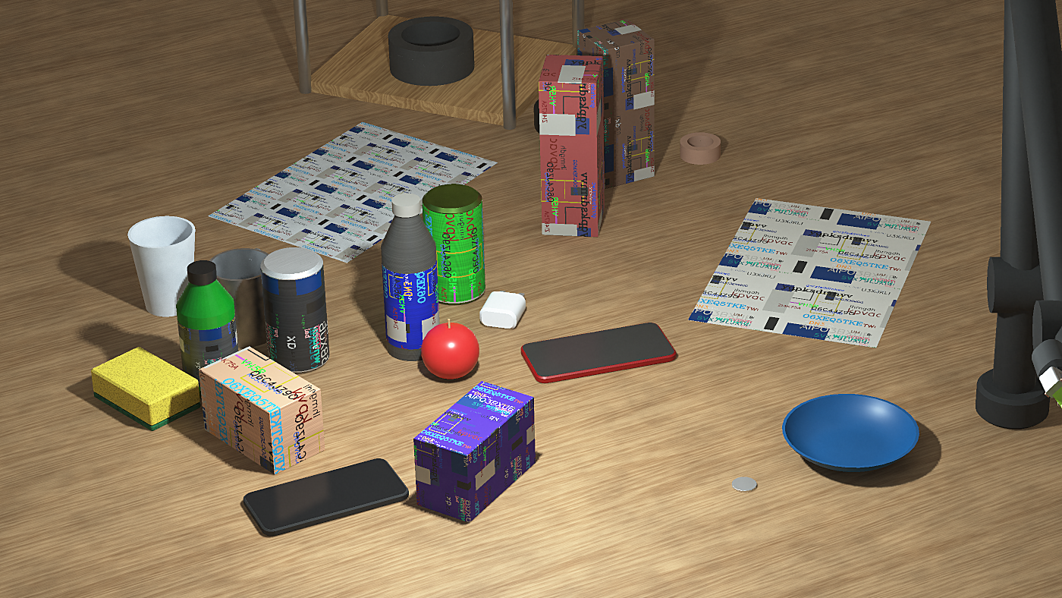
Input: Work out how far the box at column 625, row 99 is from the camera's viewpoint. Roughly is fine. Don't use digits.
Output: three hundred nineteen centimetres
Input: Estimate the distance between the camera and point column 867, row 559. Roughly is fine. Don't use digits.
Output: two hundred fifty-seven centimetres
Input: Not the pixel distance, the real one: how far is the can at column 295, row 309 from the box at column 625, row 99? Roughly is fine. Don't use digits.
Output: fifty-six centimetres
Input: Depth order question: does point column 309, row 36 come after the can at column 295, row 309 going away from the camera? Return a boolean.
Output: true
Input: Let me know the depth of point column 1026, row 420. Roughly is fine. Don't use digits.
Output: two hundred seventy-five centimetres
